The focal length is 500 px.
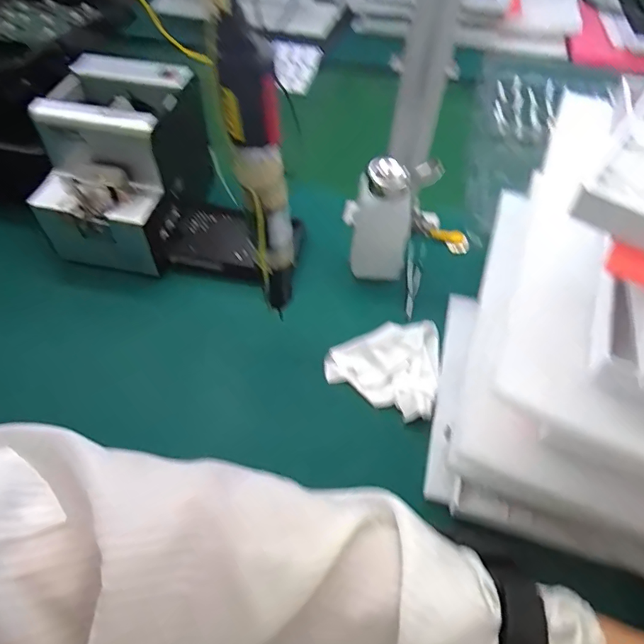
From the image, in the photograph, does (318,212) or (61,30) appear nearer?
(61,30)

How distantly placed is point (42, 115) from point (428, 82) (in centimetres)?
37.1

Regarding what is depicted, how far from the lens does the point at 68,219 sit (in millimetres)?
506

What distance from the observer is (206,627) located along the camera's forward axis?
0.204m

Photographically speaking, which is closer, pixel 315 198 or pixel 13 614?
pixel 13 614

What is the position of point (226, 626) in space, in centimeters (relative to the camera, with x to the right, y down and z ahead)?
(-4.1, 13.1, 20.8)

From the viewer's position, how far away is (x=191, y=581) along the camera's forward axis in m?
0.203

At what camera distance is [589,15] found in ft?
2.970

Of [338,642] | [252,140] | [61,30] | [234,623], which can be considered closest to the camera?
[234,623]

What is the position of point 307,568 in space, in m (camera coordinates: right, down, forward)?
(-0.007, 0.114, 0.224)

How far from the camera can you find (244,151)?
0.320m

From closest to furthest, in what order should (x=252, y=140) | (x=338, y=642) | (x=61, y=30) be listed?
(x=338, y=642) < (x=252, y=140) < (x=61, y=30)

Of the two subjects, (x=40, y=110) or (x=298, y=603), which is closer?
(x=298, y=603)

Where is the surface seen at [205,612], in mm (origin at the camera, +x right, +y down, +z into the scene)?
(-49, 122, 204)

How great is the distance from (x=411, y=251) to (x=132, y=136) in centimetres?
31.0

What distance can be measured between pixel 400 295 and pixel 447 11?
0.881 ft

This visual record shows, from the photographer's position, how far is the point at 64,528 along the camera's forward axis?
0.210 m

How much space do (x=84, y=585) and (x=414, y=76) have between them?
460mm

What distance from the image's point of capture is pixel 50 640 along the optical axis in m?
0.187

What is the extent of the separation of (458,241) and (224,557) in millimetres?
476

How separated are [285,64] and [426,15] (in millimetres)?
511

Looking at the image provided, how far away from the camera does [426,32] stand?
1.447 feet

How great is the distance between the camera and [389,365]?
1.558 ft
